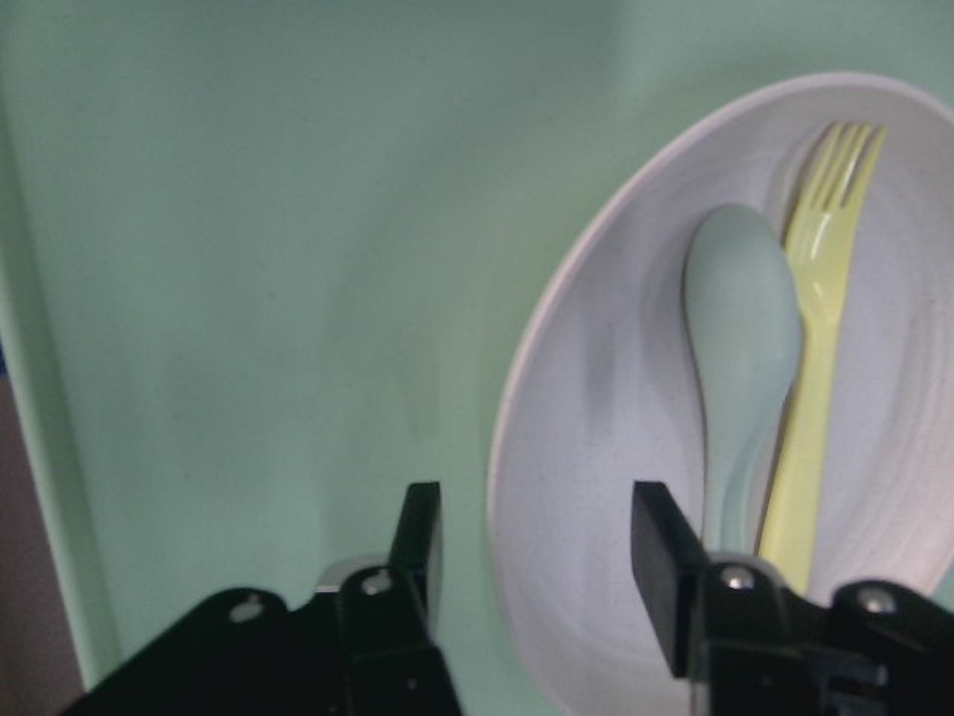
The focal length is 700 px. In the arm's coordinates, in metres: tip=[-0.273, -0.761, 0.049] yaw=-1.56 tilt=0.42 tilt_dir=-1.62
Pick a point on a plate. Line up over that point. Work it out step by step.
Plate: at (601, 410)
Spot straight below the gripper: (485, 474)
Offset right in the picture ≈ 0.038 m
Offset up in the picture ≈ 0.012 m
Picture right, in the arm's axes = (cos(yaw), sin(yaw)) = (cos(-1.56), sin(-1.56)) = (0.011, -1.000)
Picture up, in the arm's axes = (-sin(yaw), cos(yaw)) = (1.000, 0.011)
Move = offset right · picture right + offset up · picture up = 0.038 · (0.011, -1.000) + 0.012 · (1.000, 0.011) = (0.012, -0.038) m
Goal = tip + move = (-0.273, -0.761) + (0.012, -0.038) = (-0.261, -0.799) m
Length of the move = √(0.012² + (-0.038)²) = 0.040 m
Already lined up (within 0.02 m)? 0.040 ≥ 0.02, so no
